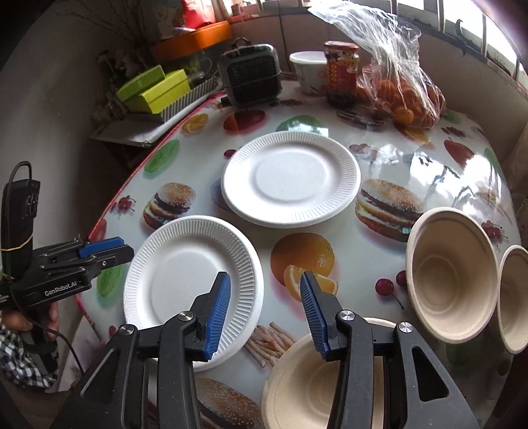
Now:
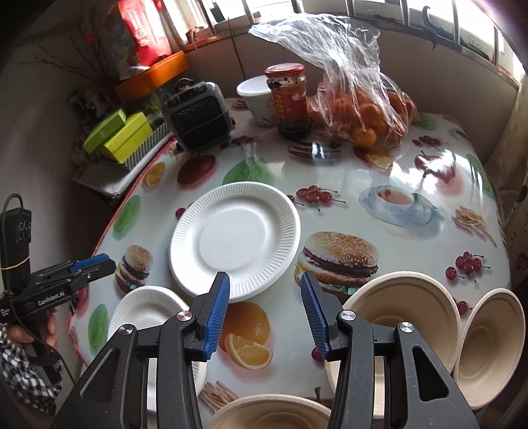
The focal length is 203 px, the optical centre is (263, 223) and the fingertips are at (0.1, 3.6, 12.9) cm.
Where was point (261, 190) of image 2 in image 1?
[319, 139]
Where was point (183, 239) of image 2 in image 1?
[239, 170]
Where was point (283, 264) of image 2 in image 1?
[345, 200]
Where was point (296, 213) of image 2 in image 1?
[355, 161]
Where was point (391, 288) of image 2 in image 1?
[439, 223]
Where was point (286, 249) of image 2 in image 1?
[347, 188]
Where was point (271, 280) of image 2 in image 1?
[332, 212]
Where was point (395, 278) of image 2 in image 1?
[446, 211]
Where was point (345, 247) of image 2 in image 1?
[396, 194]
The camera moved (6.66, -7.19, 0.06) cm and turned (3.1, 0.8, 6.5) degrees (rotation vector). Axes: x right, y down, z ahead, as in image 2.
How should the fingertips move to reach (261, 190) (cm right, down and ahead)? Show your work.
Match in image 1: (319, 139)
Lens distortion: too large to triangulate
Depth ≈ 28.0 cm
Right of the camera = (x − centre x) × depth / focal length = (261 − 263) × 28.0 / 203 = -0.3 cm
Down from the camera = (y − centre y) × depth / focal length = (190 − 223) × 28.0 / 203 = -4.6 cm
Offset = (right, down, depth) − fingertips = (-0.3, -4.6, 28.0) − (0.1, 3.6, 12.9) = (-0.4, -8.2, 15.1) cm
Would closing now pinch that exact spot? no
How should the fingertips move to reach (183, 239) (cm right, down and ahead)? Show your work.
Match in image 1: (239, 170)
Lens distortion: small
Without the rotation = (239, 170) rotated by (-3.1, -0.8, -6.5) degrees = (231, 185)
Shift in y = 185 − 239 = -54 px
Pixels from centre = 185 − 223 = -38 px
Depth = (focal length × move down − pixels from centre × move ahead) / shift = (203 × (-7.19) − (-38) × 0.06) / (-54) = (-1459.57 − (-2.28)) / (-54) = -1457.29 / (-54) = 27.0 cm
Right of the camera ≈ -11.2 cm
Down from the camera ≈ 2.1 cm
Offset = (right, down, depth) − fingertips = (-11.2, 2.1, 27.0) − (0.1, 3.6, 12.9) = (-11.3, -1.5, 14.1) cm
Would closing now pinch that exact spot? no
